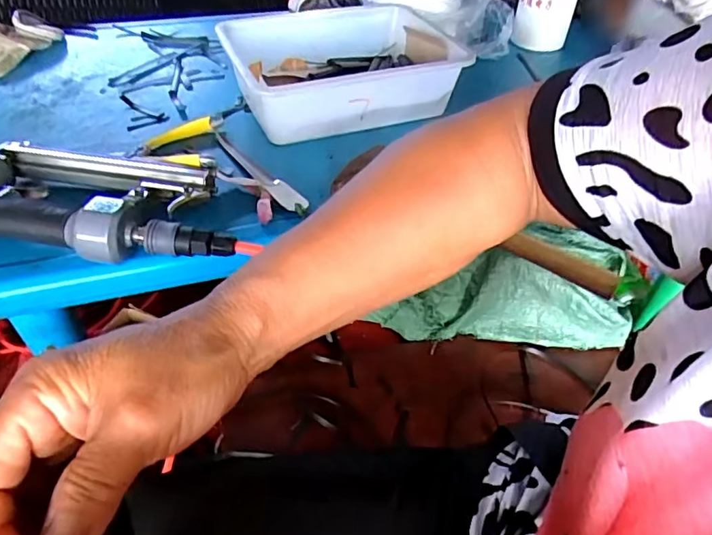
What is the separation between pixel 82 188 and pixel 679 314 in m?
0.501

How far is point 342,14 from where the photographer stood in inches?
28.12

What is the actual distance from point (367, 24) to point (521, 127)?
0.546 metres

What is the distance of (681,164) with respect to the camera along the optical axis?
0.208 metres

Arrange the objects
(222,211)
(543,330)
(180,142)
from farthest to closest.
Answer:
(543,330) > (180,142) > (222,211)

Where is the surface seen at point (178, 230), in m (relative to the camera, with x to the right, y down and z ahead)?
(-0.147, -0.032, 0.426)

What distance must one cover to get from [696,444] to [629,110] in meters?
0.128

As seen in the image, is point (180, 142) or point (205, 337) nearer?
point (205, 337)

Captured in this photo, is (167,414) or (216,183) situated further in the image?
(216,183)

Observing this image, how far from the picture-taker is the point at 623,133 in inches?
8.72

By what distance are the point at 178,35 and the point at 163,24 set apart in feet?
0.149

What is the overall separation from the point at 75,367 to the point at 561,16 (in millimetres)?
857

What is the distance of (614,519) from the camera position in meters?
0.198

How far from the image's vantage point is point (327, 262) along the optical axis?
23.5cm

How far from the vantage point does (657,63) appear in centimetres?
21.7

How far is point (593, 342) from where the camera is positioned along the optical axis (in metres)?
1.023

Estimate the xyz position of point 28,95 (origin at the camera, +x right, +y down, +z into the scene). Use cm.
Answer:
(-43.2, -22.7, 66.2)

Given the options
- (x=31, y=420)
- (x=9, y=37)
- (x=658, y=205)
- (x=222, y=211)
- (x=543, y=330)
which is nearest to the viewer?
(x=31, y=420)

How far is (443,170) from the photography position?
0.263 meters

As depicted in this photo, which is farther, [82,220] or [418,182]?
[82,220]

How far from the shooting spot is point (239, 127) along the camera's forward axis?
627 millimetres

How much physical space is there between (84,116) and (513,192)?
0.578 m

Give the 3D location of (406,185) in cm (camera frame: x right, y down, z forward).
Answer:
(2.4, -4.1, 26.1)
